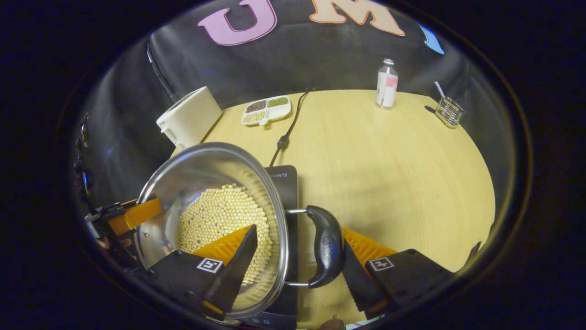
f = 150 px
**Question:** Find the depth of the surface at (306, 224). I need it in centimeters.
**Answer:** ~20.8cm

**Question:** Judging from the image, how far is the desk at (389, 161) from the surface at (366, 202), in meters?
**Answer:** ~0.118m

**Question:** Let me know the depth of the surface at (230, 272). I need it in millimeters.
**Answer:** ~67mm

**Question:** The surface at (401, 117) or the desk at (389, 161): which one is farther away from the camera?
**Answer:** The surface at (401, 117)

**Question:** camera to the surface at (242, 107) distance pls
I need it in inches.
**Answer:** ~19.8in

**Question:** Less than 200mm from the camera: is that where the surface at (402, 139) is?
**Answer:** No

